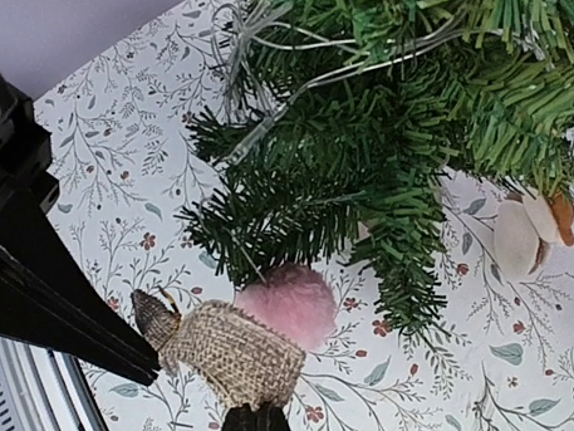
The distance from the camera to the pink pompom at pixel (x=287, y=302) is 8.8 in.
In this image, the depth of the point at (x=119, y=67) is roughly 22.6 in.
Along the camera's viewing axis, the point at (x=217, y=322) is 4.0 in out.
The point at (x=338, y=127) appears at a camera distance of 6.0 in.
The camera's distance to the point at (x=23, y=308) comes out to 4.2 in.
